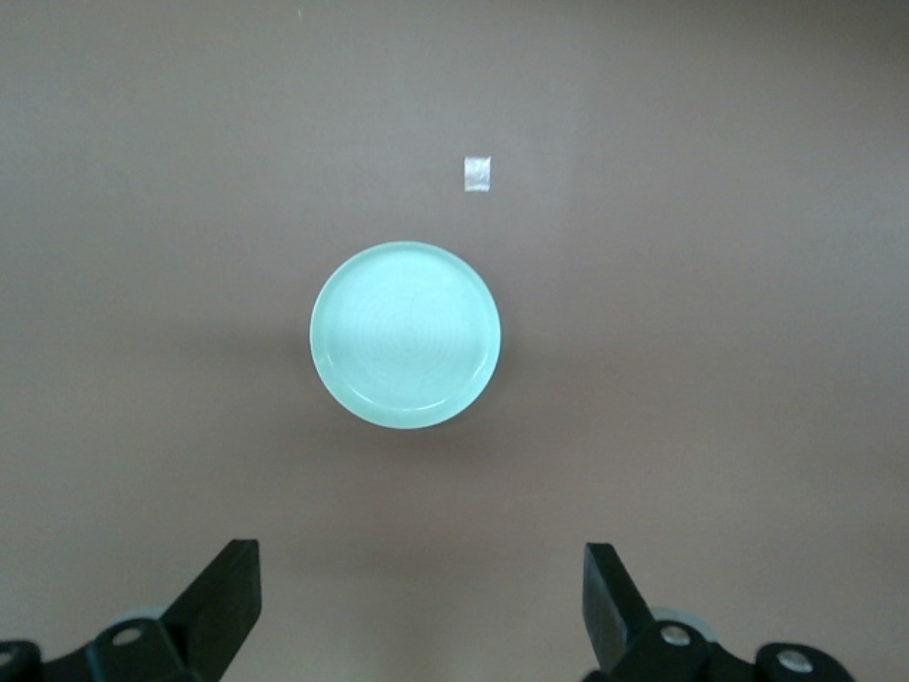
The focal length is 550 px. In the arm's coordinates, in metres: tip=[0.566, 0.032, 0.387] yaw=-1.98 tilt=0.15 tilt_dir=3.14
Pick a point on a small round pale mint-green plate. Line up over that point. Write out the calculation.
Small round pale mint-green plate: at (405, 330)
Where the gripper would land: (423, 320)
Error right in the picture ≈ -0.019 m
Error up in the picture ≈ -0.009 m
Picture right, in the arm's axes = (cos(yaw), sin(yaw)) = (cos(-1.98), sin(-1.98)) = (-0.398, -0.917)
Picture up, in the arm's axes = (-sin(yaw), cos(yaw)) = (0.917, -0.398)
Move = error right · picture right + error up · picture up = -0.019 · (-0.398, -0.917) + (-0.009) · (0.917, -0.398) = (-0.001, 0.021) m
New position = tip + move = (0.566, 0.032) + (-0.001, 0.021) = (0.565, 0.053) m
Distance to move = √((-0.001)² + 0.021²) = 0.021 m
Lined up before moving (within 0.02 m)? 0.021 ≥ 0.02, so no
